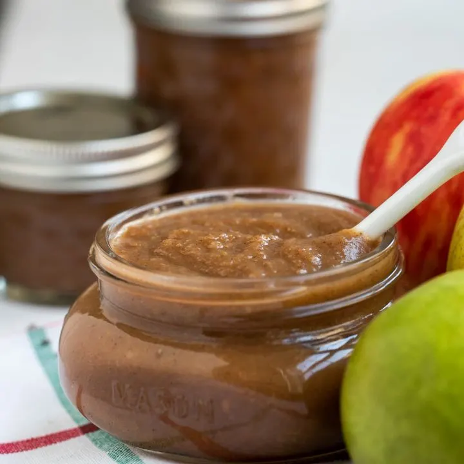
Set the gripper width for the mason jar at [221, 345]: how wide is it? about 3.4 inches
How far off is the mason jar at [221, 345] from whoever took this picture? about 14.2 inches
